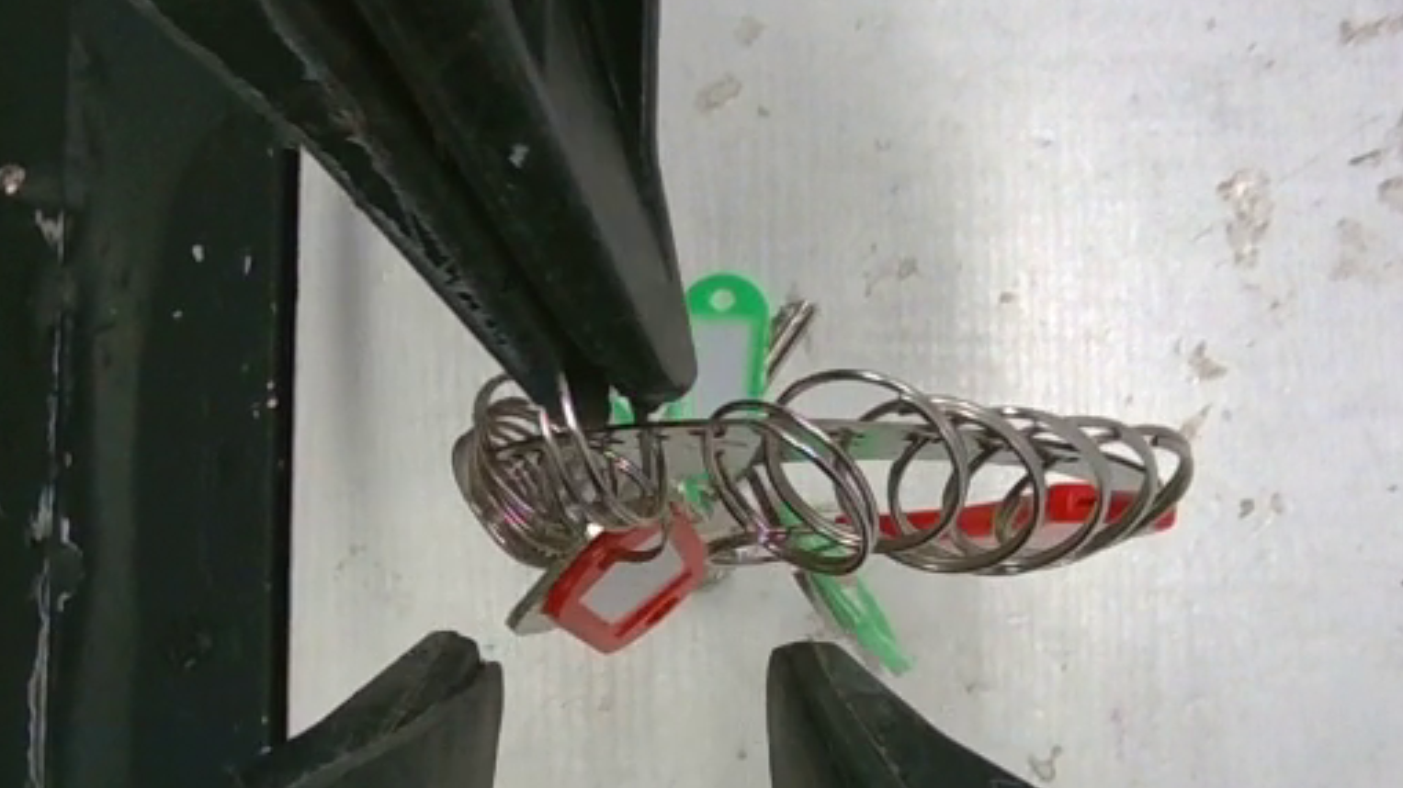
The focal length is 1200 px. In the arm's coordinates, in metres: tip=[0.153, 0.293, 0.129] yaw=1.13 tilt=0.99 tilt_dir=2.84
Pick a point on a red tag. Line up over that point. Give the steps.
Red tag: at (613, 593)
Spot straight below the gripper: (747, 658)
Offset right in the image ≈ -0.001 m
Offset up in the image ≈ 0.009 m
Image right, in the arm's axes = (cos(yaw), sin(yaw)) = (cos(1.13), sin(1.13)) = (0.427, 0.904)
Image up, in the arm's axes = (-sin(yaw), cos(yaw)) = (-0.904, 0.427)
Move = offset right × image right + offset up × image up = -0.001 × (0.427, 0.904) + 0.009 × (-0.904, 0.427) = (-0.009, 0.003) m
Goal = tip + move = (0.153, 0.293) + (-0.009, 0.003) = (0.144, 0.296) m
Distance to move = √((-0.009)² + 0.003²) = 0.009 m
Lined up before moving (within 0.02 m)? 0.009 < 0.02, so yes
